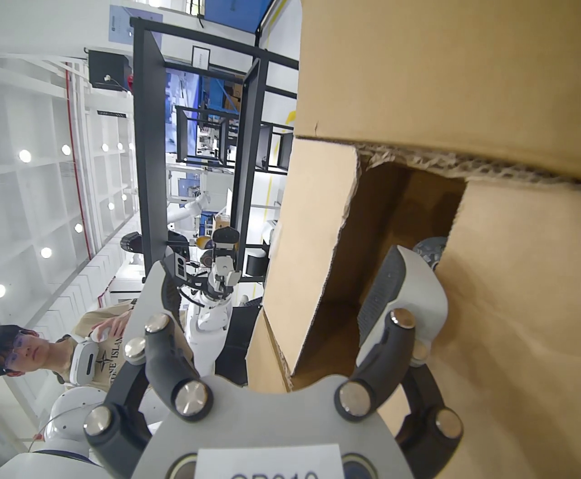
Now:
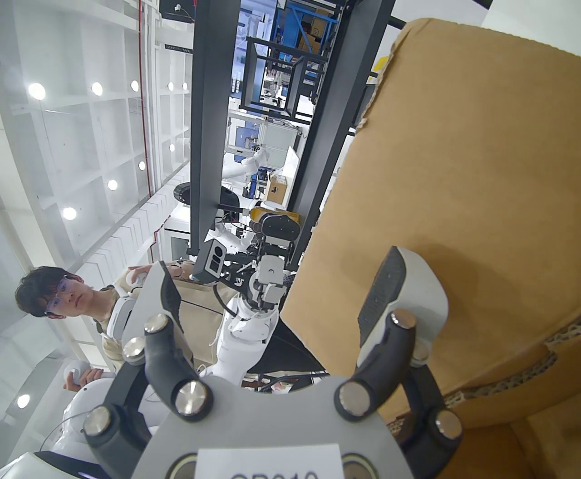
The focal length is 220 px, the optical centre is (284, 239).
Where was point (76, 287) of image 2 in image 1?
[32, 341]
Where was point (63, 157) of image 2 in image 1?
out of view
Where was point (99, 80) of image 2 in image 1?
[27, 147]
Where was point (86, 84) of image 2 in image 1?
[12, 152]
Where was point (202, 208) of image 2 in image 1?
[152, 242]
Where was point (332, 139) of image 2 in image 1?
[246, 177]
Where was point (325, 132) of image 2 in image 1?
[243, 173]
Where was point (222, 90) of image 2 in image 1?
[159, 150]
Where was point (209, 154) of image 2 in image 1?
[153, 198]
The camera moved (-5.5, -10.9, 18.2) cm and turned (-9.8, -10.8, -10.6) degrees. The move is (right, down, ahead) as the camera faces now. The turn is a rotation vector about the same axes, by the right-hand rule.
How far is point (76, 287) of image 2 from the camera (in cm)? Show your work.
Same point in image 1: (32, 341)
Lens distortion: too large to triangulate
Depth ≈ 76.3 cm
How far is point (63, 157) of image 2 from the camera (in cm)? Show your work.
Same point in image 1: out of view, so can't triangulate
Depth ≈ 343.9 cm
